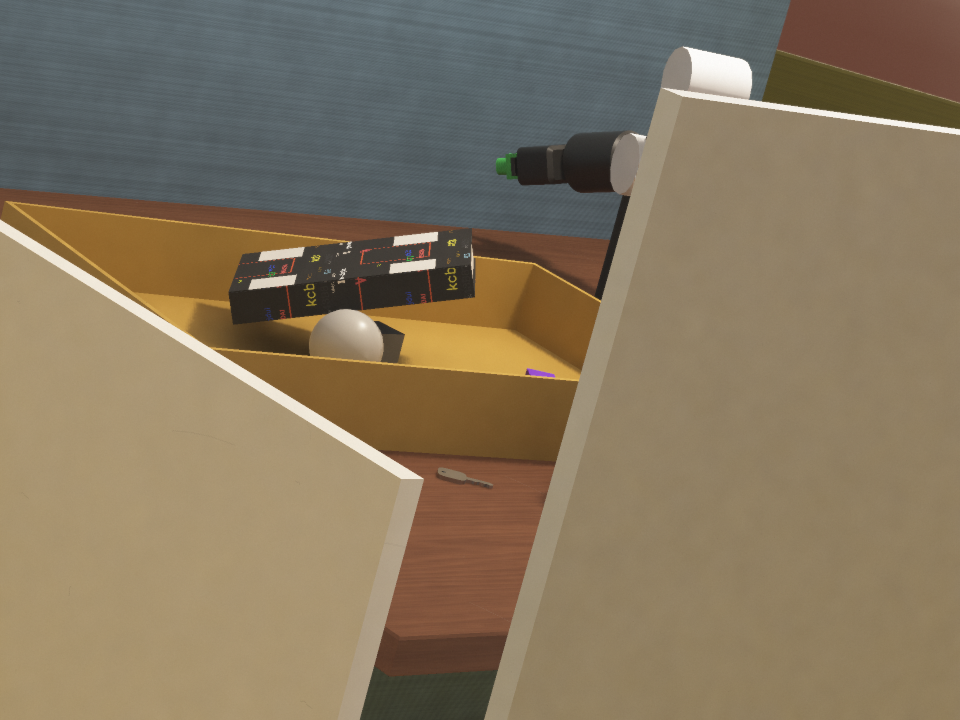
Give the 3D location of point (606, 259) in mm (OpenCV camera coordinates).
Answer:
(132, -105, 2870)

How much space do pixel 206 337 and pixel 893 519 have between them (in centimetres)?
76.8

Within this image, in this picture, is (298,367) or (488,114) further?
(488,114)

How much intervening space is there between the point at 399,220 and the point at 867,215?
1.454m

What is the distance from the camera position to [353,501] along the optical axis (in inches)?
72.88

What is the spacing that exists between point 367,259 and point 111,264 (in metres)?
0.243

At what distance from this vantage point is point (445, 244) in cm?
255.1

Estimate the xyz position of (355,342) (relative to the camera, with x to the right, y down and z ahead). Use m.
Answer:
(-0.110, -0.015, 2.434)

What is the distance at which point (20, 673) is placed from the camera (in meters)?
2.142

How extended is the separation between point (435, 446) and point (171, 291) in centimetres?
39.9

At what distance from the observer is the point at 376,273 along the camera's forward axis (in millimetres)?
2471

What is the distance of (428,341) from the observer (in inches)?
106.52

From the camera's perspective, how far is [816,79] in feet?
14.913

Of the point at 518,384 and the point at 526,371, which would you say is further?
the point at 526,371

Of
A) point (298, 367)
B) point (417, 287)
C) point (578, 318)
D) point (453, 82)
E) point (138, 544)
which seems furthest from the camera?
point (453, 82)

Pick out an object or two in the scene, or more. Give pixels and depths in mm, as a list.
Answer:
- ball (347, 337): 2433 mm

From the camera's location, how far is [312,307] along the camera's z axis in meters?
2.472

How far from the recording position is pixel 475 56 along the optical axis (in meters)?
3.234
